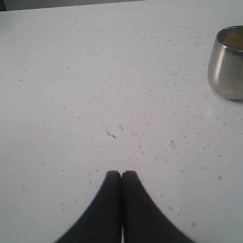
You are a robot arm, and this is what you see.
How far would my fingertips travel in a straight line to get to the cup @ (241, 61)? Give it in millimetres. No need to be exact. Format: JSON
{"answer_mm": 256}
